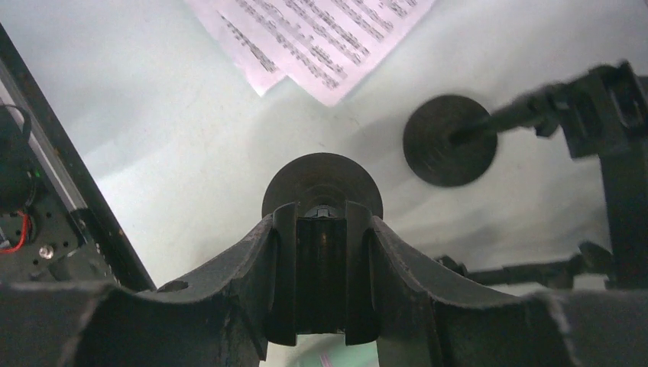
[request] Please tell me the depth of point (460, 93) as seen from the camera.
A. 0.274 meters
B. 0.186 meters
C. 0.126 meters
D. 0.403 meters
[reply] D. 0.403 meters
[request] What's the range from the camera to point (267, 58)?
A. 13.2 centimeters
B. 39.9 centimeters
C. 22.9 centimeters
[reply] B. 39.9 centimeters
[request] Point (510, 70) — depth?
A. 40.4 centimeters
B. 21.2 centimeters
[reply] A. 40.4 centimeters
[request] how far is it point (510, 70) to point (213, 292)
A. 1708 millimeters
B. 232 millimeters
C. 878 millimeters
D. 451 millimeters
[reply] D. 451 millimeters
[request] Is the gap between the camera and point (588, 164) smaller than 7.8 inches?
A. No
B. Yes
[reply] A. No
